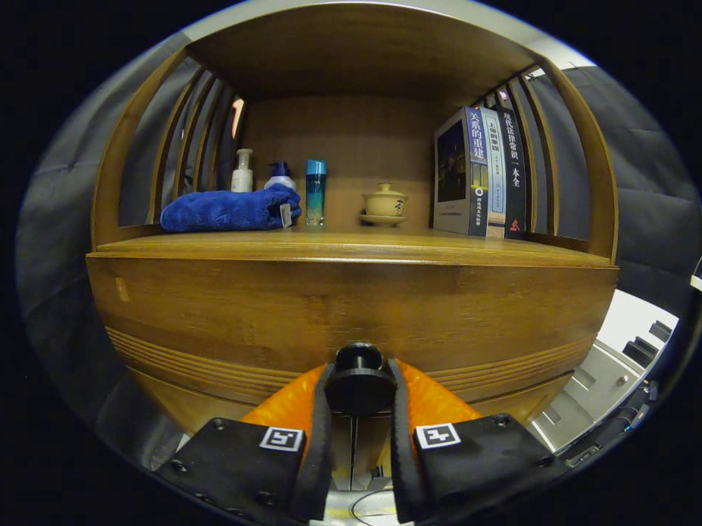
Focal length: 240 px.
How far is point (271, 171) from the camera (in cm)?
46.8
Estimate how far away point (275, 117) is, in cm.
43.2
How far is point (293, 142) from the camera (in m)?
0.453
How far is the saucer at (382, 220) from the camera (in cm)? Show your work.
Physical size ≈ 7.4 cm
Opposite edges: (362, 219), (403, 221)
Size in the image = √((403 − 362)² + (221 − 219)²) = 41 px
Distance from the camera = focal length × physical size / size in the image = 240 × 7.4 / 41 = 43.3 cm
